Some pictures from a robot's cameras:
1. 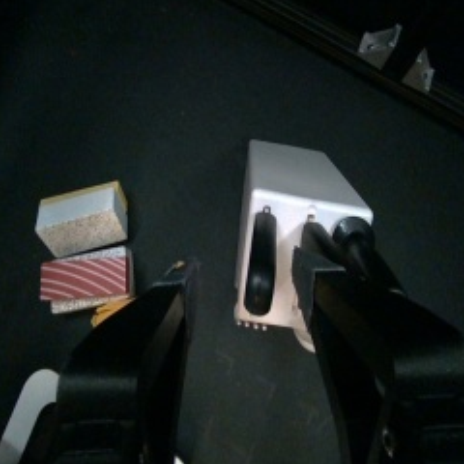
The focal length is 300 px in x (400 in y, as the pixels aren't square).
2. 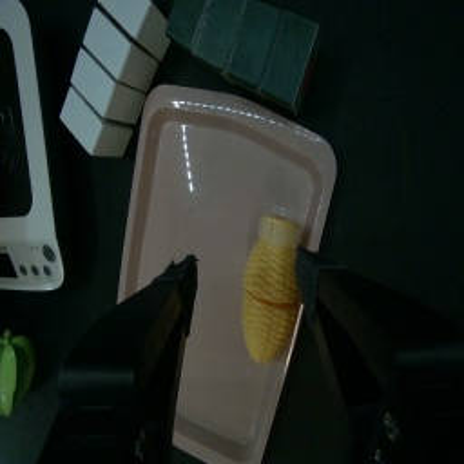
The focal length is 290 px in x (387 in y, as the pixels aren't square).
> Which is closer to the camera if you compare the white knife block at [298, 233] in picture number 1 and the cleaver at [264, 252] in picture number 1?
The cleaver
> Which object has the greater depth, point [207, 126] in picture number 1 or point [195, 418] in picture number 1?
Point [207, 126] in picture number 1
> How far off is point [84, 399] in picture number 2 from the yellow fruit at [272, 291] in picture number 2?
About 13.6 cm
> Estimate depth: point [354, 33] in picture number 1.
About 32.1 cm
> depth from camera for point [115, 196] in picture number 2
About 24.4 cm
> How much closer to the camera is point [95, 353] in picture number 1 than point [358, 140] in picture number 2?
10.3 cm
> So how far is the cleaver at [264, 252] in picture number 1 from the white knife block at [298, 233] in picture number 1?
About 4.7 cm
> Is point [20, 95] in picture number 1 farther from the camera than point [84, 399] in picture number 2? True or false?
True
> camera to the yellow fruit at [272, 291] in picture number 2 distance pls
About 19.0 cm
